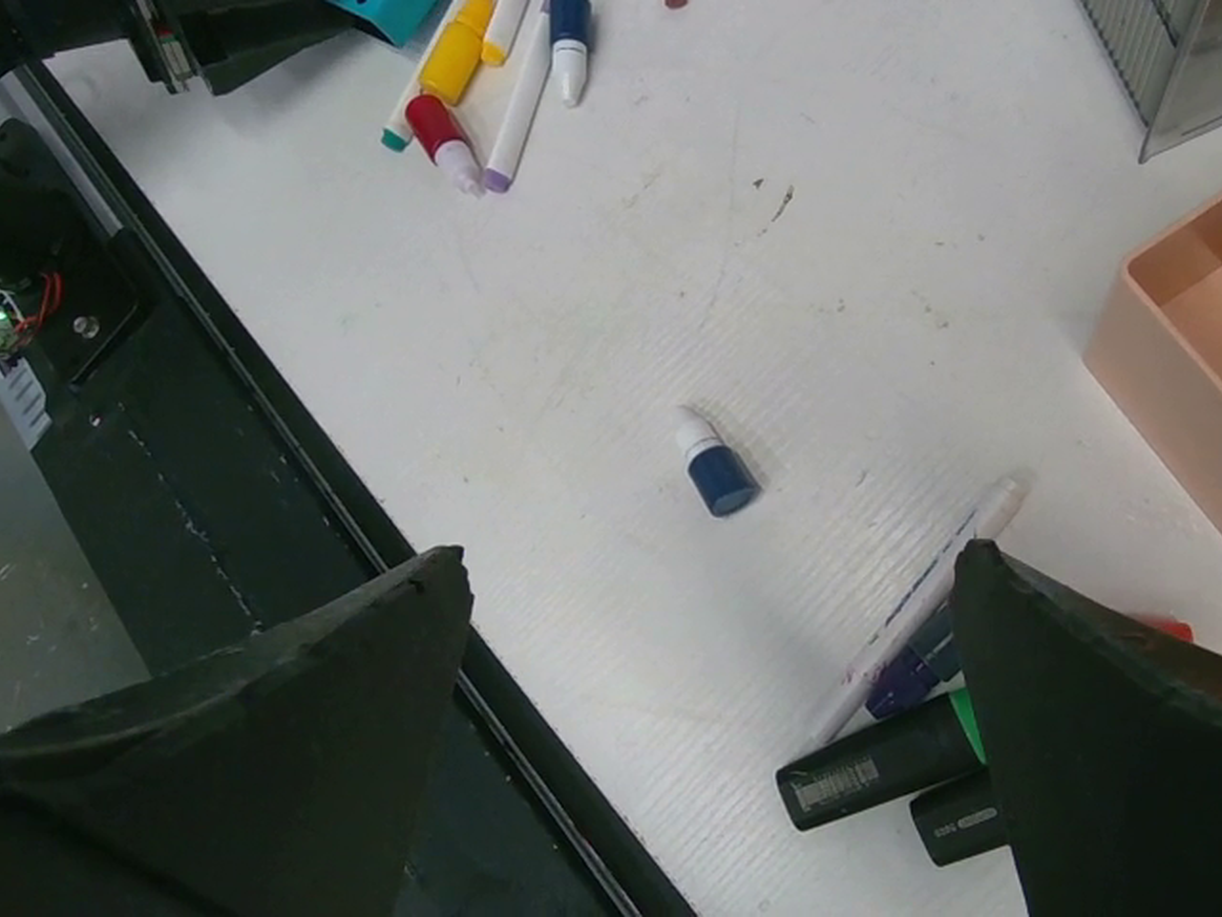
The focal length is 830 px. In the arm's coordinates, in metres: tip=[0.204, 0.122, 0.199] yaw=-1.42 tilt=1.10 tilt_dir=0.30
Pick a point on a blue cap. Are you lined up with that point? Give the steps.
Blue cap: pixel (720, 472)
Spot straight below the gripper: (853, 599)
Gap right in the picture ≈ -0.048 m
Gap up in the picture ≈ 0.050 m
Picture right, in the arm's axes = (cos(yaw), sin(yaw)) = (cos(-1.42), sin(-1.42)) = (0.150, -0.989)
Picture up, in the arm's axes = (-sin(yaw), cos(yaw)) = (0.989, 0.150)
Move = gap right × picture right + gap up × picture up = -0.048 × (0.150, -0.989) + 0.050 × (0.989, 0.150) = (0.042, 0.055) m
New position = tip + move = (0.204, 0.122) + (0.042, 0.055) = (0.246, 0.177) m
Distance to move = √(0.042² + 0.055²) = 0.069 m
Lined up (within 0.02 m)? 0.069 ≥ 0.02, so no
